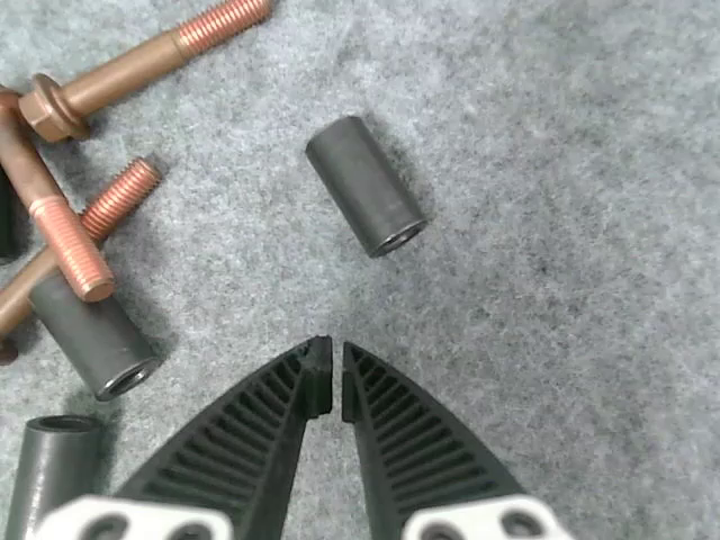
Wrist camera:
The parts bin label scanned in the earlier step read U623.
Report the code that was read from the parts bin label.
U623
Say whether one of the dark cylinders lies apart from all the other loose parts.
Yes, one dark cylinder lies on its own, away from the other parts.
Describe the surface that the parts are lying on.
The parts are lying on a mottled grey, felt-like surface.
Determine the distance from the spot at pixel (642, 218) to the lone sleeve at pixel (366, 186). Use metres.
0.075 m
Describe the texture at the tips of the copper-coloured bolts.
The tips have ridged screw threads running around them.
